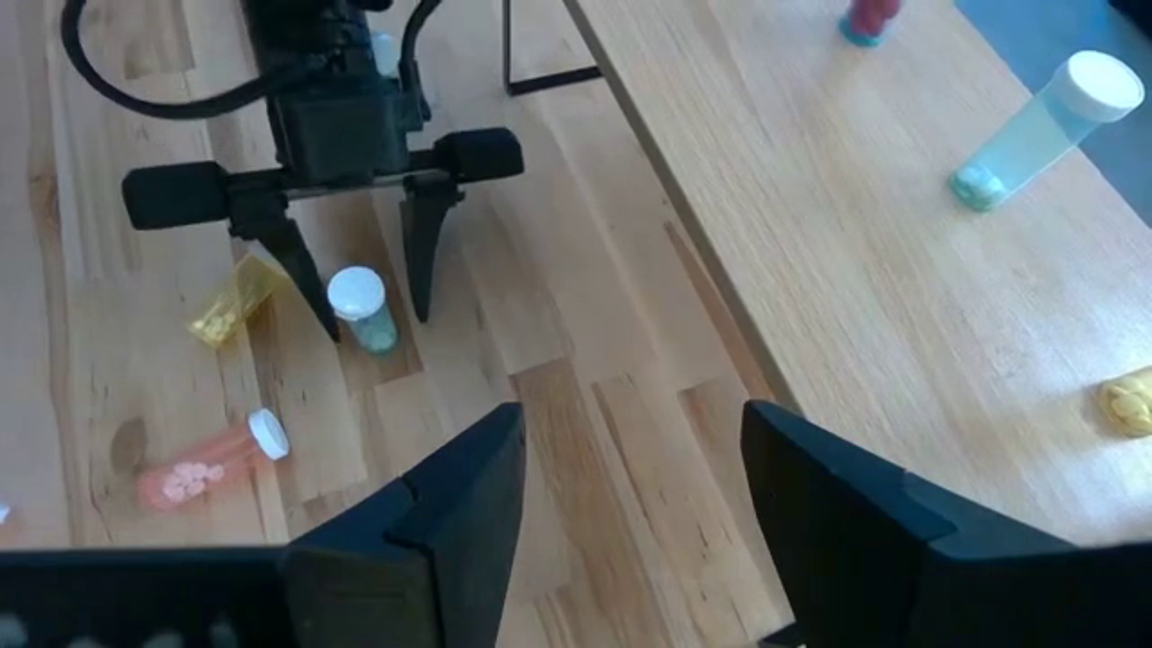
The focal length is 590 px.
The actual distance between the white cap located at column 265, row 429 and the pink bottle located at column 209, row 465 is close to forty millimetres.
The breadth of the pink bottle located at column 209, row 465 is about twenty-four millimetres.
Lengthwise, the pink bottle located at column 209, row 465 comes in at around seventy-six millimetres.
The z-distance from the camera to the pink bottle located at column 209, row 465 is two hundred ninety-eight millimetres.
